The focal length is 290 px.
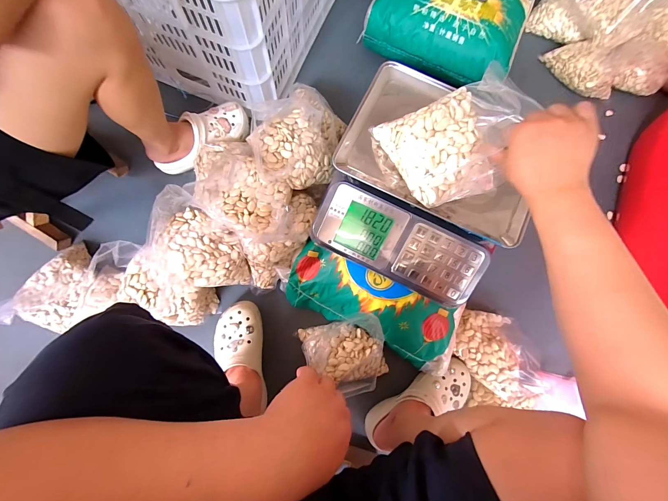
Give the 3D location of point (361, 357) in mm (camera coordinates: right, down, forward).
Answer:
(63, 239, 654)

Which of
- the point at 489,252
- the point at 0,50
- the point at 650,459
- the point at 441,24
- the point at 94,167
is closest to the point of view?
the point at 650,459

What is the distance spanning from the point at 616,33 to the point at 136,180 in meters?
1.324

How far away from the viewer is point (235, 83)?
2.305ft

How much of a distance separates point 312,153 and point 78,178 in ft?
1.476

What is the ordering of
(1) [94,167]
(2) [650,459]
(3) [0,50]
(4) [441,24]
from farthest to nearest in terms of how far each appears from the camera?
(4) [441,24]
(1) [94,167]
(3) [0,50]
(2) [650,459]

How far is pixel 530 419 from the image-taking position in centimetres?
29.0

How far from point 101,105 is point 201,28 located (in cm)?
26.0

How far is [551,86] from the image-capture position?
84.8 cm

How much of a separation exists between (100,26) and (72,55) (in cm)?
5.2

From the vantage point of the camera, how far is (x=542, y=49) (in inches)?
34.06

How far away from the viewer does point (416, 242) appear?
0.526m

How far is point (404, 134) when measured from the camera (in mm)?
453

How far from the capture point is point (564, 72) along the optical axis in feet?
2.681

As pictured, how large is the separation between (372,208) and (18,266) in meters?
0.971

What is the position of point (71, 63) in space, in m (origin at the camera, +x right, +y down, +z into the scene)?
(-0.328, -0.234, 0.371)

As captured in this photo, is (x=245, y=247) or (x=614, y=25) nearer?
(x=245, y=247)

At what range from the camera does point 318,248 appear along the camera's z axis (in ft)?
1.964

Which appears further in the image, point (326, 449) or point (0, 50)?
point (0, 50)

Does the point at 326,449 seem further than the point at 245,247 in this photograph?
No

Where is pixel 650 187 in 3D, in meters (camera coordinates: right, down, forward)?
(0.724, -0.144, 0.664)

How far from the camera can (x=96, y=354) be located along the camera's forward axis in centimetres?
25.7

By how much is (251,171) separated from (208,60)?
28.9cm
